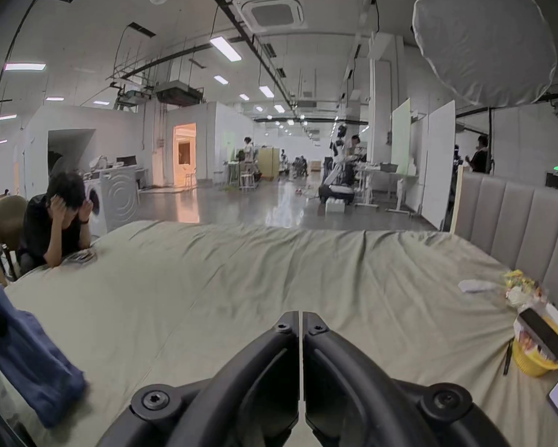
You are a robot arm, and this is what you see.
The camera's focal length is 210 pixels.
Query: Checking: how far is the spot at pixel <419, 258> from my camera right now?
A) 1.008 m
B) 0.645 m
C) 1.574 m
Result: B)
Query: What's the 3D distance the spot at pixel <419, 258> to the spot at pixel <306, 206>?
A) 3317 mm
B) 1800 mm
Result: A)
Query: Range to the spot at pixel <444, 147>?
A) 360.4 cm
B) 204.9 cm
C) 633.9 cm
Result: B)
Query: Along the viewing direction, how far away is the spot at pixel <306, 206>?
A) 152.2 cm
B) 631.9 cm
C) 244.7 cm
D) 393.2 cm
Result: D)
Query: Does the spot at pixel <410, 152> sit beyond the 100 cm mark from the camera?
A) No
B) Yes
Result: B)
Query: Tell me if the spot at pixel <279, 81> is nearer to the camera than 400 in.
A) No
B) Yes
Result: B)
